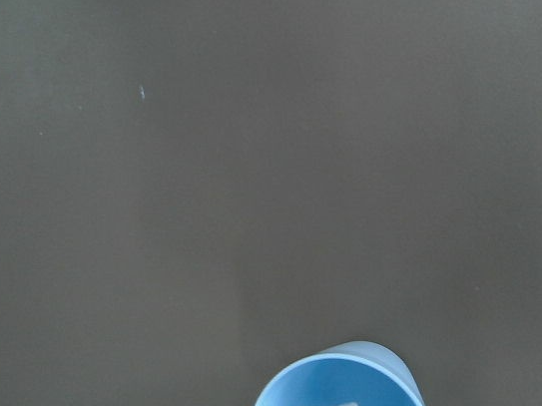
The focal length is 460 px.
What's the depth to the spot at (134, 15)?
approx. 31.4 cm

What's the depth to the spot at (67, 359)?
approx. 30.7 cm

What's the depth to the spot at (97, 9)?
approx. 32.3 cm

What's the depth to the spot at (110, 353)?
approx. 29.8 cm

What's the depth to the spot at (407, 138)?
approx. 25.3 cm

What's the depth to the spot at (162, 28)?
approx. 30.6 cm

